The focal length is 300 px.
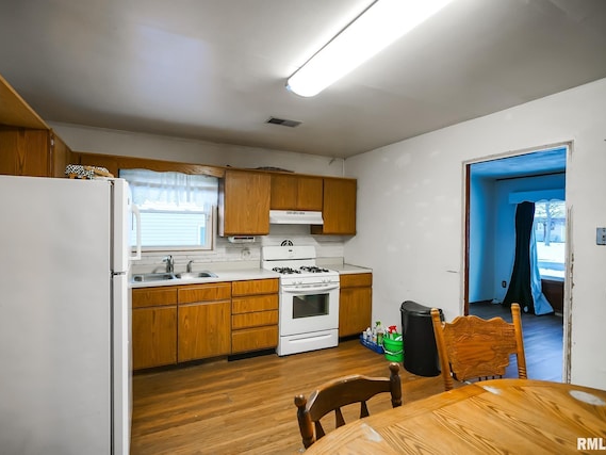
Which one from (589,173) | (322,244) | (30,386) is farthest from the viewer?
(322,244)

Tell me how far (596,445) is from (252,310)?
279 centimetres

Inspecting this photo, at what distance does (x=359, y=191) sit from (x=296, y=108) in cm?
201

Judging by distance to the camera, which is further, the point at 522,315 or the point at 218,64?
the point at 522,315

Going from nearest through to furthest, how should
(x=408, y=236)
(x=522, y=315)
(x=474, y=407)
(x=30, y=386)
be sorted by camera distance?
(x=474, y=407) → (x=30, y=386) → (x=408, y=236) → (x=522, y=315)

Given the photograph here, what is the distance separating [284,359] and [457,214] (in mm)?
2340

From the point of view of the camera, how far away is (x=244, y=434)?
2108mm

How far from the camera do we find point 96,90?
7.34ft

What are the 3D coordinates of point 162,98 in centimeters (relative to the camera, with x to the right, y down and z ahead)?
(-114, -105, 242)

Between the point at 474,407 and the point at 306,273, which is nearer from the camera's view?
the point at 474,407

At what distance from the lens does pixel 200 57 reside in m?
1.82

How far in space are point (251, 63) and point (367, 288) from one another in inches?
121

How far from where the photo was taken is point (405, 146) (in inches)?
142

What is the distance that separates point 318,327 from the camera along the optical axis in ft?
11.9

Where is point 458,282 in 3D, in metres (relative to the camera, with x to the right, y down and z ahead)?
(1.50, 0.54, 3.03)

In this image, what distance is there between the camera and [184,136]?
3.48 metres

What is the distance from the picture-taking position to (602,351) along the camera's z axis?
212cm

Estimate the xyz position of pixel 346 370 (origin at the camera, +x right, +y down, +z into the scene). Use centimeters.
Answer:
(44, 146, 315)

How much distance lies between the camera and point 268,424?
7.29 ft

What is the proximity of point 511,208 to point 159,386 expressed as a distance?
20.2ft

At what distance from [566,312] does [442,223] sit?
1200mm

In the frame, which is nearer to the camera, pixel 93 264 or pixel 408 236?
pixel 93 264

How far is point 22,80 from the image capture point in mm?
2053
